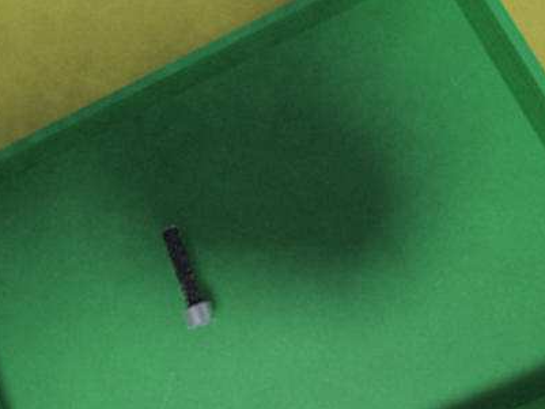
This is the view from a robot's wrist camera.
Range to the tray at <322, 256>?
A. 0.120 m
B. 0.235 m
B
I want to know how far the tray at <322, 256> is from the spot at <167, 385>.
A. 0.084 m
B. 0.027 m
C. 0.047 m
A
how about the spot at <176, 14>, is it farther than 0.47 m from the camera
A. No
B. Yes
A
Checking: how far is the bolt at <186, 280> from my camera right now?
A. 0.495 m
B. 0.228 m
B
